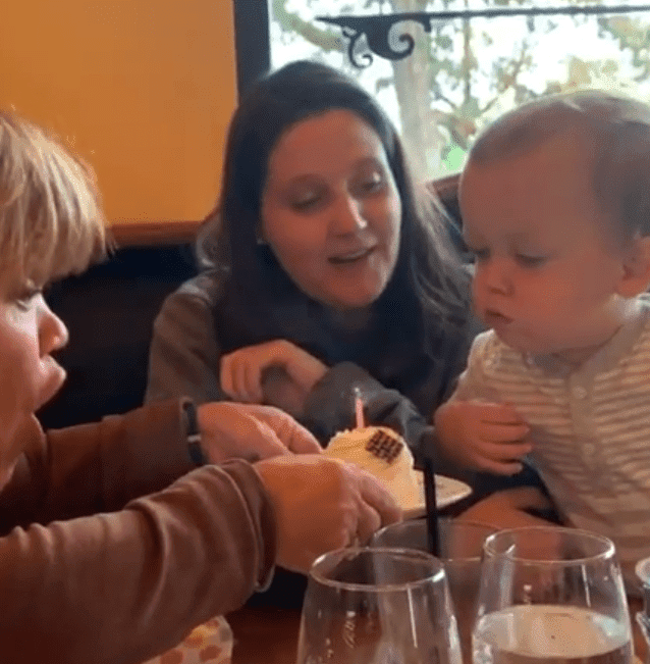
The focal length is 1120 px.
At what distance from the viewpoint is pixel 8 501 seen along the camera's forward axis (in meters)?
1.02

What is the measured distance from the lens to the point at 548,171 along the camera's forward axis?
1047 mm

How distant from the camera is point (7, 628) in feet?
2.20

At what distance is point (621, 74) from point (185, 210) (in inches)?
35.9

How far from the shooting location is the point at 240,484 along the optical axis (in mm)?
752

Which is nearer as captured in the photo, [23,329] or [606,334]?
[23,329]

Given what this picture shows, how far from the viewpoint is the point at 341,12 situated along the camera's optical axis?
2.13 metres

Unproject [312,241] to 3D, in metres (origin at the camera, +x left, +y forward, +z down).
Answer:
(0.02, 1.50, -0.12)

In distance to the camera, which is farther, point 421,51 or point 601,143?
point 421,51

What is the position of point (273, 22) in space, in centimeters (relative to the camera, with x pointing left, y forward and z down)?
(10, 208, -57)

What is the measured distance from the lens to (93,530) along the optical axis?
717 millimetres

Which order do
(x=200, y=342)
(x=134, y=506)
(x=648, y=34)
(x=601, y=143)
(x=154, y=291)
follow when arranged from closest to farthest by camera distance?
(x=134, y=506), (x=601, y=143), (x=200, y=342), (x=154, y=291), (x=648, y=34)

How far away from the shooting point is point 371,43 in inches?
82.1

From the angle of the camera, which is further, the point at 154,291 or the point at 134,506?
the point at 154,291

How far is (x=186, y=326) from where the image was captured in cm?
155

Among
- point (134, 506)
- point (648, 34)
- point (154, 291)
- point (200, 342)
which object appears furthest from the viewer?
point (648, 34)

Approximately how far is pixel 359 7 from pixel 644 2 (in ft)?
1.80

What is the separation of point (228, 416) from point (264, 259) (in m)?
0.60

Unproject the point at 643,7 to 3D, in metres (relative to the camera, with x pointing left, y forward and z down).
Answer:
(-0.60, 2.11, -0.61)

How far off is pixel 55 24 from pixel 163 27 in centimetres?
19

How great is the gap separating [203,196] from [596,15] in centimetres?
85

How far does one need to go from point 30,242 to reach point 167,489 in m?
0.19

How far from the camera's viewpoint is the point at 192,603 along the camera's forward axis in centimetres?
72
